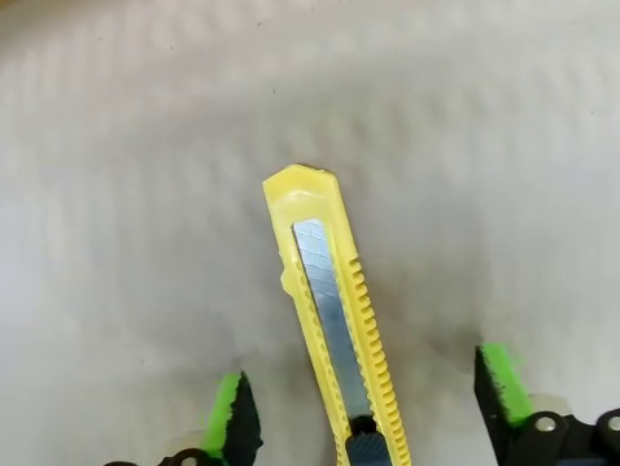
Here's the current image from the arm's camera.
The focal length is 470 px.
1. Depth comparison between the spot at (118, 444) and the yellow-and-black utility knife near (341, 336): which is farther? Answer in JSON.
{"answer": "spot at (118, 444)"}
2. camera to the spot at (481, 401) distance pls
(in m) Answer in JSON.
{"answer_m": 0.126}
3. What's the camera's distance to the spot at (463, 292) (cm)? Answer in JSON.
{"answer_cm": 14.8}
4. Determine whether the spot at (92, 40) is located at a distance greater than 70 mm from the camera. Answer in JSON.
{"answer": true}
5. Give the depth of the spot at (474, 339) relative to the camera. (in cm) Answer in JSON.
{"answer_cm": 15.1}
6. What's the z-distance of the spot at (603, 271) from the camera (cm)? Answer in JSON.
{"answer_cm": 14.1}
